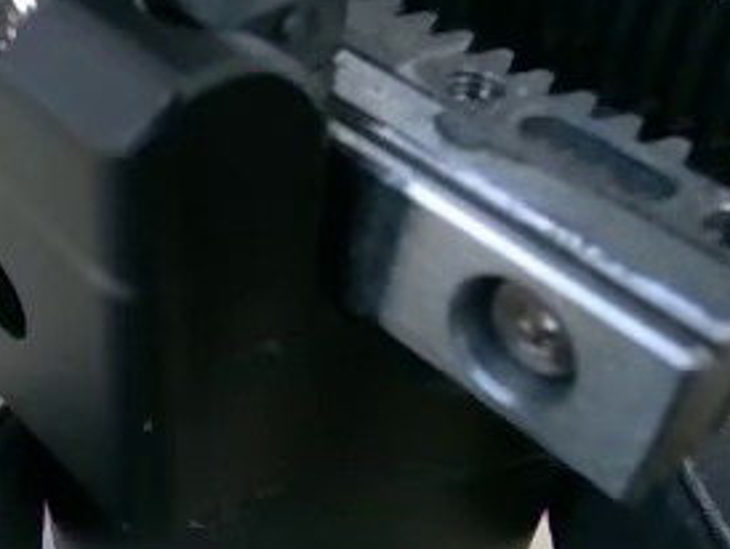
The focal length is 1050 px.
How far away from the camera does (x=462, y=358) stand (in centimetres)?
5.4

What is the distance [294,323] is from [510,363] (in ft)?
0.039

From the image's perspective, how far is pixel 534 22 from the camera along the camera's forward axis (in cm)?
7.1

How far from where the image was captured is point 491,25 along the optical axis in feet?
0.237

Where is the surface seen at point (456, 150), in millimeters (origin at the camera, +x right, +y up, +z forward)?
(4, 6, 54)

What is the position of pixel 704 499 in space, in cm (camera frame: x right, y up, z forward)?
(2.2, -1.5, 7.1)

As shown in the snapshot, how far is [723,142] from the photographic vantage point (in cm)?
6.6

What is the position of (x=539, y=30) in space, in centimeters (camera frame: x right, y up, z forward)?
(1.1, 1.6, 7.1)

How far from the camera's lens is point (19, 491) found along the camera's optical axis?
0.073 metres

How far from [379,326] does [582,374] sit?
0.013 meters

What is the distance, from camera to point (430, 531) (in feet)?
0.255

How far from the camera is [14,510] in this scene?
71mm

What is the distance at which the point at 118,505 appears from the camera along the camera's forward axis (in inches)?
2.44

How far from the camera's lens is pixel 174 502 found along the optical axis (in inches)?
2.41
